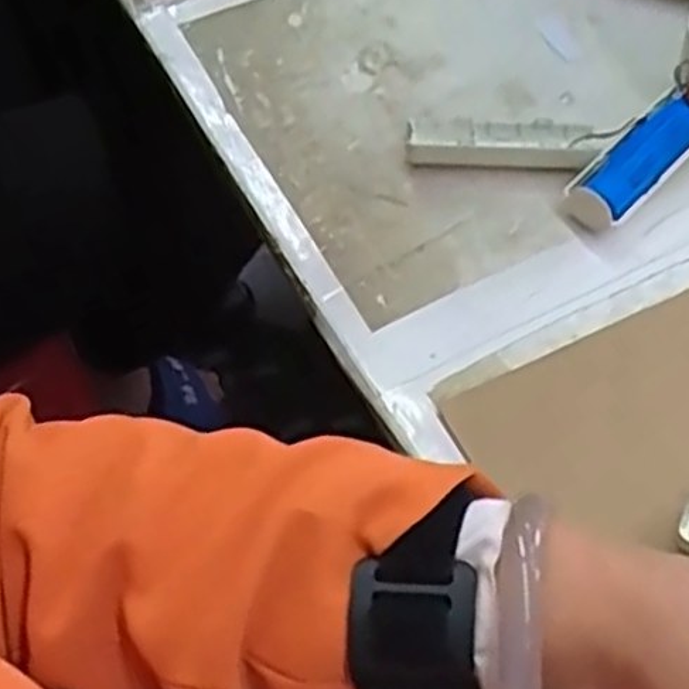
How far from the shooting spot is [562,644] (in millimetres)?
249

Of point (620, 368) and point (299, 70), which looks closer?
point (620, 368)

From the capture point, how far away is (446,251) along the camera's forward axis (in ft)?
1.480

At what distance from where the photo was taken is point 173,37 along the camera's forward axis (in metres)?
0.536

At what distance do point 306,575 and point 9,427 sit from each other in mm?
115

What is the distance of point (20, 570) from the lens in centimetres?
29.0

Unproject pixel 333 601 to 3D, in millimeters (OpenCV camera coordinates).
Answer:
(-3, 72, 268)

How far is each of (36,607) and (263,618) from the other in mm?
72

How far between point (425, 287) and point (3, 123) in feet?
1.490

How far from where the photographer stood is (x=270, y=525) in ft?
0.894

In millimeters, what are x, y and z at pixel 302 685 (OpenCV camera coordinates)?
(-12, 96, 273)

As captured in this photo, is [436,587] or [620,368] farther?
[620,368]

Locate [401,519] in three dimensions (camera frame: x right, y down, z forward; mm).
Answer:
(16, 50, 273)

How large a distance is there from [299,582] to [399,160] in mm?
270

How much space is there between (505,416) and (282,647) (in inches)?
6.36

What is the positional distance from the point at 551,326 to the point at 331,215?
12.1 centimetres

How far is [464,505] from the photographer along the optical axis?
27.9 cm

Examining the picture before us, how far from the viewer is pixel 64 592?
0.289 meters

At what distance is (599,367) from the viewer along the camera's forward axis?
40.9 centimetres

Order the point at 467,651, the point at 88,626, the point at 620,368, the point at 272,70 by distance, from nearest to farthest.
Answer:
the point at 467,651 → the point at 88,626 → the point at 620,368 → the point at 272,70

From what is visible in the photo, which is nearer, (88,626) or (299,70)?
(88,626)

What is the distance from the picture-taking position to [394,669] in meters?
0.265

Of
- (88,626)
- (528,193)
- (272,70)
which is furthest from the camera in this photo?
(272,70)
